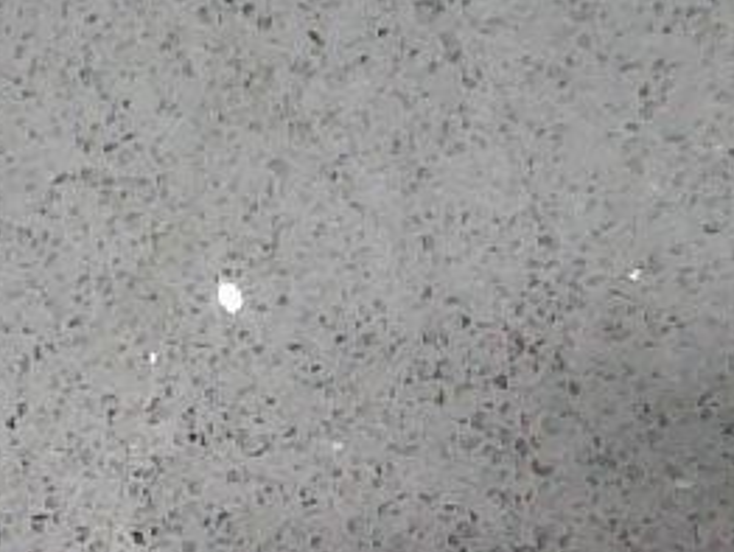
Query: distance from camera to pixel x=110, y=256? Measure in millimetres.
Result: About 305 millimetres
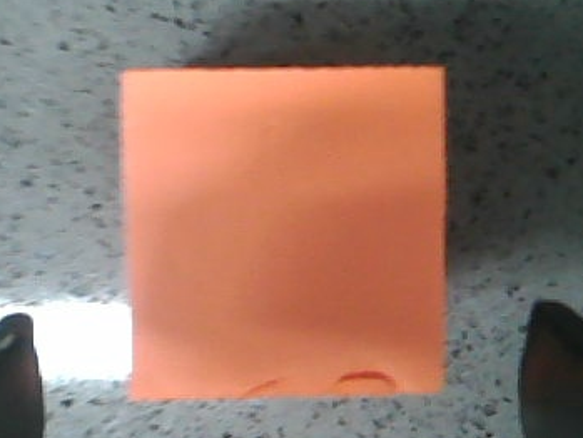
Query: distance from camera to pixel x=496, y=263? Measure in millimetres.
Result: About 216 millimetres
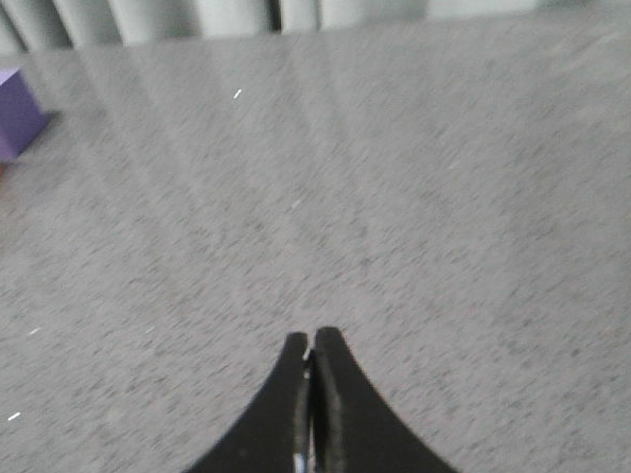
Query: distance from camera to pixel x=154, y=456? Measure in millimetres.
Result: About 259 millimetres
